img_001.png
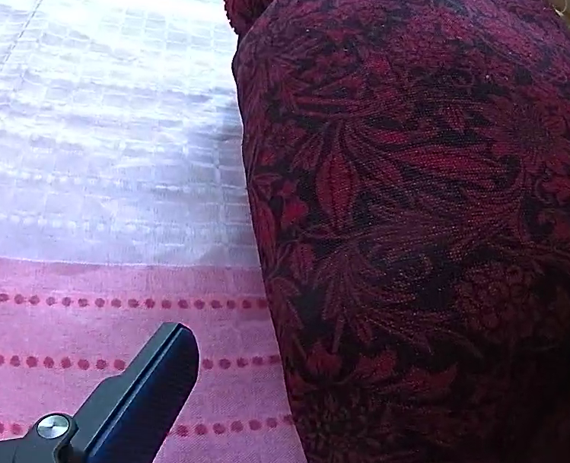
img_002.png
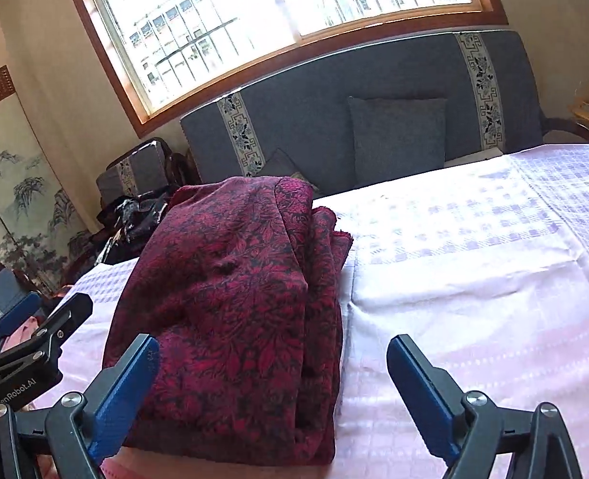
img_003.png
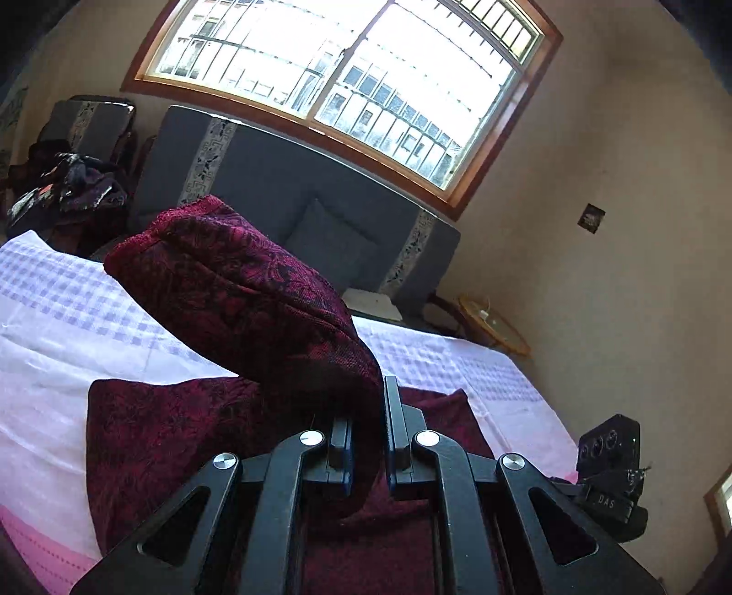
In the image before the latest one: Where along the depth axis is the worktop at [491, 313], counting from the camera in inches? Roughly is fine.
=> 9in or so.
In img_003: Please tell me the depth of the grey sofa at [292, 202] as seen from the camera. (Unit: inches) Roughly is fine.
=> It's about 40in away.
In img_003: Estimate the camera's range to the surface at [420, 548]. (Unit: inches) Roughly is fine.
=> 8in from the camera.
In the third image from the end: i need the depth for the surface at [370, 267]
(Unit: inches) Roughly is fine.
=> 4in or so.
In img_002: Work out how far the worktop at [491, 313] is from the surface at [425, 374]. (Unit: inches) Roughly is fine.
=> 8in or so.
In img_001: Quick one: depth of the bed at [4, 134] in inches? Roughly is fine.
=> 8in, roughly.
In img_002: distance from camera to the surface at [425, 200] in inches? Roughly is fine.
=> Around 16in.
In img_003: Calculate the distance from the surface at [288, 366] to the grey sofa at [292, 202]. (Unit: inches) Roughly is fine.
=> 42in or so.
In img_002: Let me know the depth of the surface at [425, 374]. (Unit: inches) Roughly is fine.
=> Approximately 3in.
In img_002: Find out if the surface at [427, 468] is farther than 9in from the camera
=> no
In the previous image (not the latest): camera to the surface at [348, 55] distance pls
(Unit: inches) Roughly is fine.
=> That's 39in.
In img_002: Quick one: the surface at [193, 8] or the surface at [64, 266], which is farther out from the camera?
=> I'd go with the surface at [64, 266].
